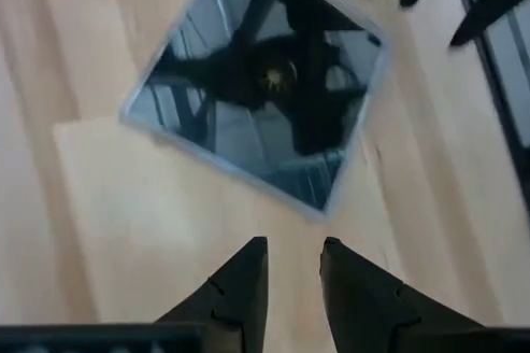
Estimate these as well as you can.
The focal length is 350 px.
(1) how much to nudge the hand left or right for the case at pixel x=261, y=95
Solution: 0.013 m left
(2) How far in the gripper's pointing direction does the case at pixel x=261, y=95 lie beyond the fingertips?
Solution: Approx. 0.130 m
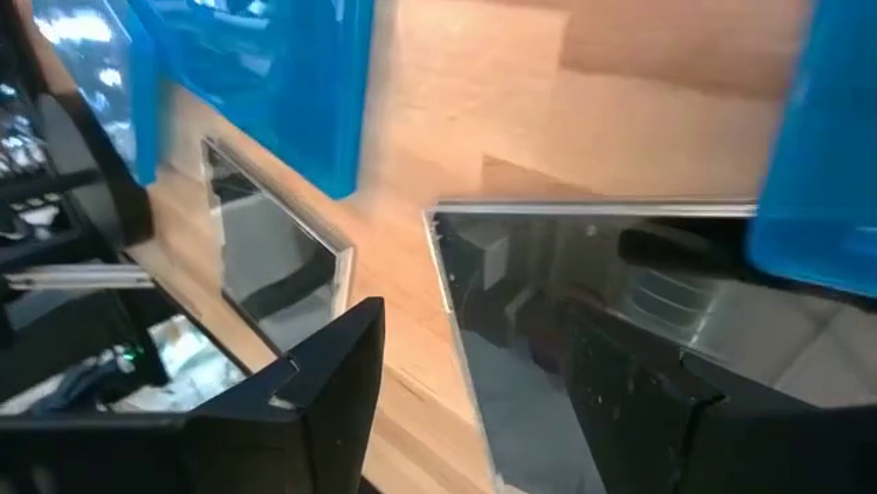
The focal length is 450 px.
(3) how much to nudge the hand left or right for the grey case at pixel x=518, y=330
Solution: 0.020 m right
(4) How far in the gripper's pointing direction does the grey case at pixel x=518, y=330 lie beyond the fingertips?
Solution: Approx. 0.049 m
